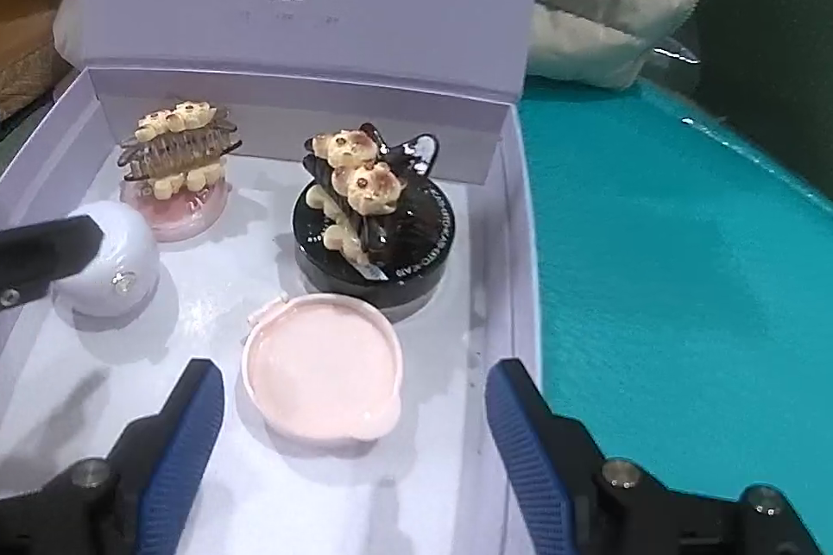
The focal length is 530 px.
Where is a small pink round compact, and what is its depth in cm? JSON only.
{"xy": [322, 357], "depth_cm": 19.2}
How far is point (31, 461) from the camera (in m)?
0.174
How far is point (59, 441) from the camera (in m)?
0.181
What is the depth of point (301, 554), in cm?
16.3
